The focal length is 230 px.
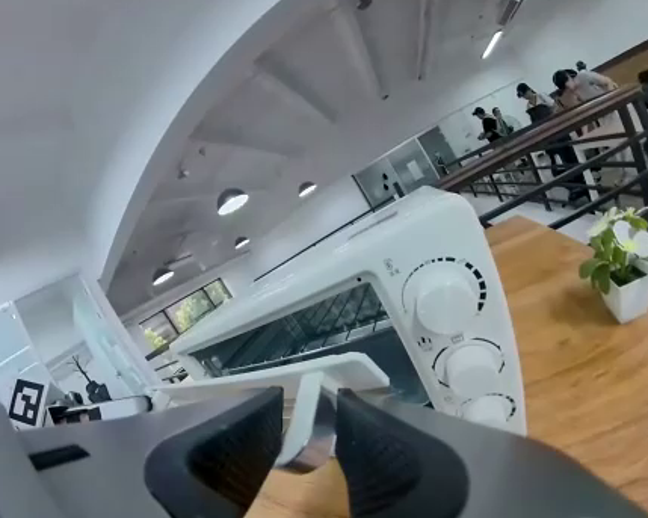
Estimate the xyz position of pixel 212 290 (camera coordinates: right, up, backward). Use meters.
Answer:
(-2.831, -0.778, -5.355)

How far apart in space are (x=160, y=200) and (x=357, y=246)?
4622mm

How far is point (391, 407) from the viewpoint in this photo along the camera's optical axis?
80 millimetres

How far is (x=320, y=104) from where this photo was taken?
4329 mm

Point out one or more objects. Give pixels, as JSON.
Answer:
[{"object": "bracket", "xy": [311, 417]}]

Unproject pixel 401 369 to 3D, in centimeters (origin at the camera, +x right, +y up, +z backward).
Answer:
(10.9, -15.2, -28.8)

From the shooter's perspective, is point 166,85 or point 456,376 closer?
point 456,376

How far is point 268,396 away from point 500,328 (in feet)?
0.500

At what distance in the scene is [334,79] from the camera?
3.700m

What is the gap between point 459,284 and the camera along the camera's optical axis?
0.418 ft

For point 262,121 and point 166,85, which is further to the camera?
point 262,121

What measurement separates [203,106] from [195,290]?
493.9 cm

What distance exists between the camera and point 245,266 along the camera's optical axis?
5.680 meters

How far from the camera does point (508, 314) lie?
129 millimetres

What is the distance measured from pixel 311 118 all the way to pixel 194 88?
163.91 inches

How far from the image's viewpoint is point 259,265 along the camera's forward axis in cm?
568.6

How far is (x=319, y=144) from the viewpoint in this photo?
5.504 m

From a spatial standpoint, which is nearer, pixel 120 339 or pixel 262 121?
pixel 120 339
